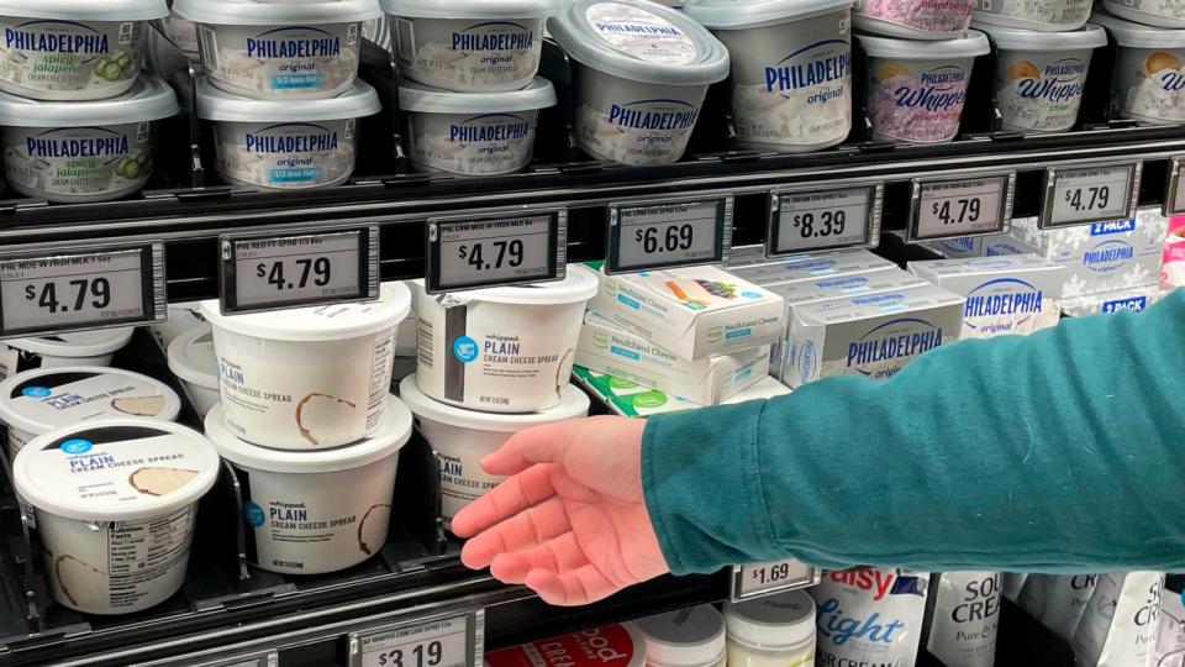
A grasp on the white lid at (317, 318) requires a jaw opening of about 0.120 m.
The actual distance between the electronic shelf price tag at (298, 269) and the white lid at (317, 318) is close to 0.177 m.
End to end, the electronic shelf price tag at (298, 269) spans about 0.084 m.
Of the electronic shelf price tag at (298, 269) and the white lid at (317, 318), the one nearer the lens is the electronic shelf price tag.
